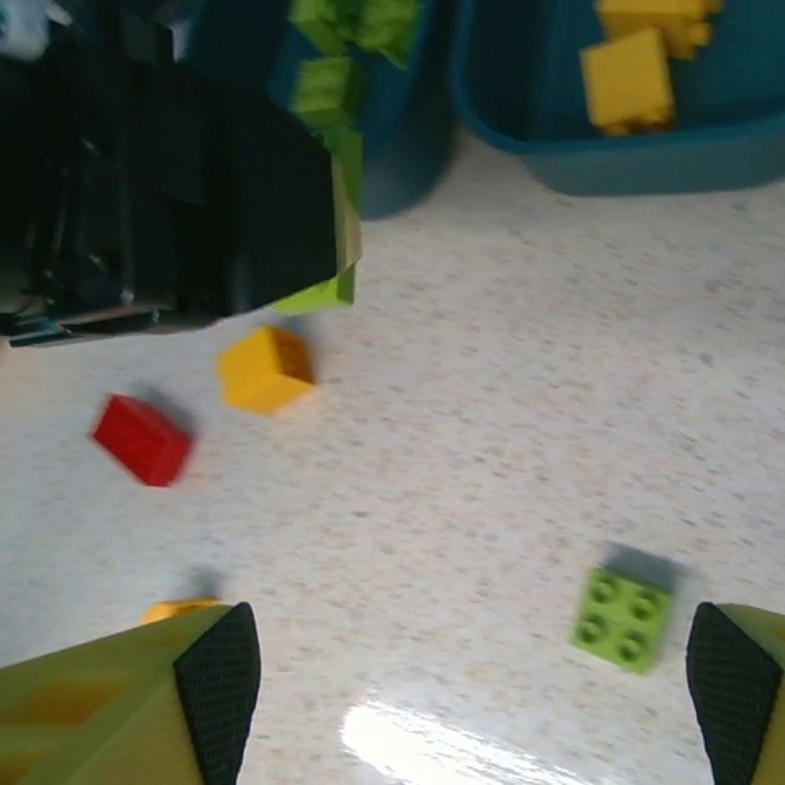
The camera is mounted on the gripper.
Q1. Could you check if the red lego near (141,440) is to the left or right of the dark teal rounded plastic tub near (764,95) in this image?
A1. left

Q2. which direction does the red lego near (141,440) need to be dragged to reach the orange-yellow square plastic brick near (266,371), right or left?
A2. right

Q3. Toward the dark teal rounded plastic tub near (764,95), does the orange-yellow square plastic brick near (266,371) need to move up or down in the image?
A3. up

